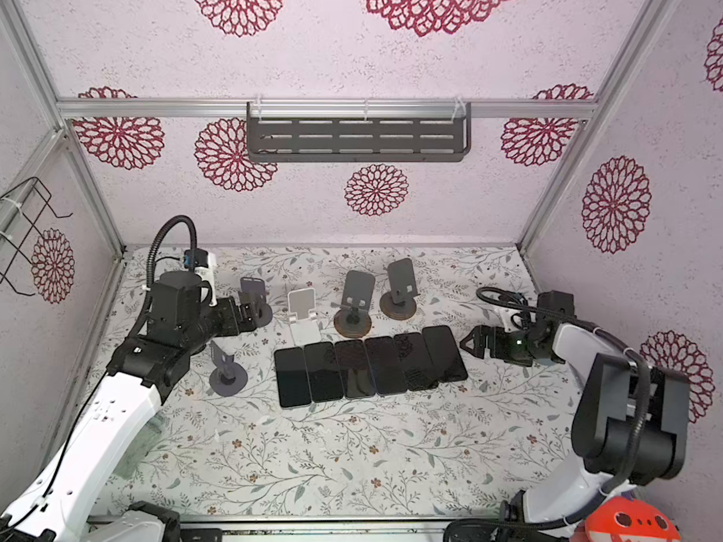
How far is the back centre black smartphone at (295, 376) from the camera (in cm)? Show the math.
True size ≈ 14.9 cm
Endpoints: (295, 345), (295, 408)
Size in the image = 408 − 345 = 63 px
Focal length ≈ 430 px
Depth = focal length × true size ÷ size in the image = 430 × 14.9 ÷ 63 = 101.7 cm
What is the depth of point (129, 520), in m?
0.610
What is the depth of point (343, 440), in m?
0.883
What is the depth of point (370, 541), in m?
0.785
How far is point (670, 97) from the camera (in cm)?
79.0
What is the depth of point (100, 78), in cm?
91.0
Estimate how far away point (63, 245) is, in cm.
101.4
